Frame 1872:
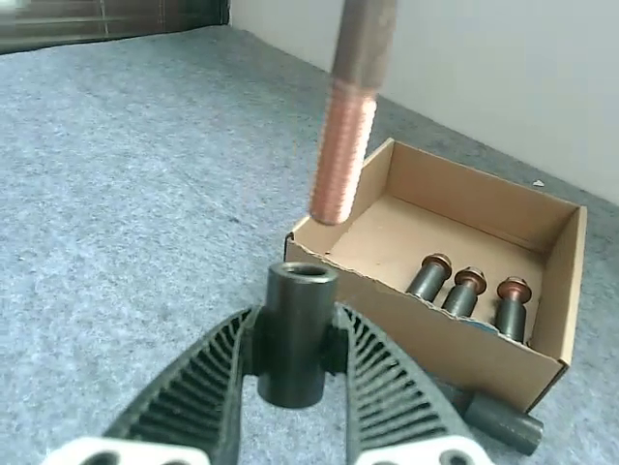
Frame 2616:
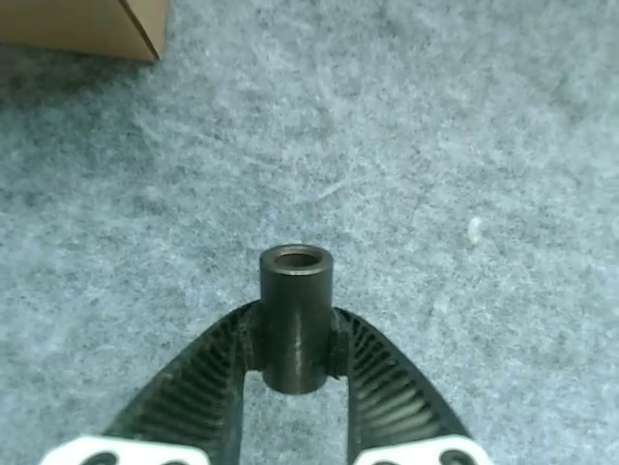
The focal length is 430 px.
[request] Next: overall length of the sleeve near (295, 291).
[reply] About 1.5 inches.
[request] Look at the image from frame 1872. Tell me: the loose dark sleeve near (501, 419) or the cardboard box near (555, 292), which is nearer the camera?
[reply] The loose dark sleeve.
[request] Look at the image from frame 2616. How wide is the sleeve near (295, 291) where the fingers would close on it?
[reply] About 0.7 inches.
